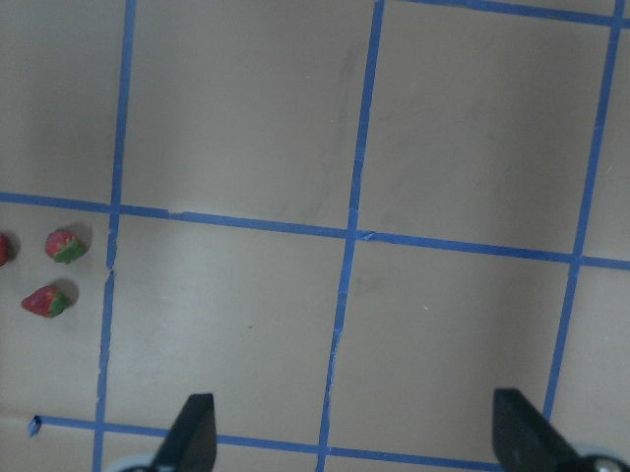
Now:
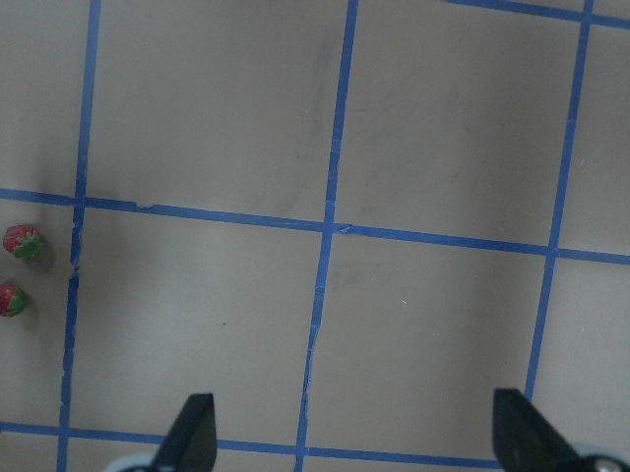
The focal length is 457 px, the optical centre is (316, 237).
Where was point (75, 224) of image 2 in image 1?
[110, 230]
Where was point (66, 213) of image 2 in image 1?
[102, 220]
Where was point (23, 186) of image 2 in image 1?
[62, 194]
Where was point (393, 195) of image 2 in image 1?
[416, 202]
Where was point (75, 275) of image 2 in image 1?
[110, 279]
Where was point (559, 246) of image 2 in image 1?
[583, 254]
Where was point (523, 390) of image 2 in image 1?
[544, 397]
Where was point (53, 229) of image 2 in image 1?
[90, 235]
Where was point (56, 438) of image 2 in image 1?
[92, 432]
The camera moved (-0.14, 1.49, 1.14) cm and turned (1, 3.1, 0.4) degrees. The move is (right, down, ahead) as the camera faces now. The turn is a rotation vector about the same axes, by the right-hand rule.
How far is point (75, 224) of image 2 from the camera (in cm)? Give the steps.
Same point in image 1: (110, 230)
Lens distortion: small
With the camera's turn undone = (110, 230) rotated by (-1, -3.1, -0.4) degrees = (79, 239)
Parallax in y = 239 − 224 = 15 px
Pixels from centre = 239 − 237 = 2 px
Depth = (focal length × move down − pixels from centre × move ahead) ÷ parallax = (457 × 1.49 − 2 × 1.14) ÷ 15 = (680.93 − 2.28) ÷ 15 = 678.65 ÷ 15 = 45.2 cm
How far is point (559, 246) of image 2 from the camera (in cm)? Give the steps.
Same point in image 1: (583, 254)
Lens distortion: small
With the camera's turn undone = (583, 254) rotated by (-1, -3.1, -0.4) degrees = (551, 260)
Parallax in y = 260 − 246 = 14 px
Pixels from centre = 260 − 237 = 23 px
Depth = (focal length × move down − pixels from centre × move ahead) ÷ parallax = (457 × 1.49 − 23 × 1.14) ÷ 14 = (680.93 − 26.22) ÷ 14 = 654.71 ÷ 14 = 46.8 cm
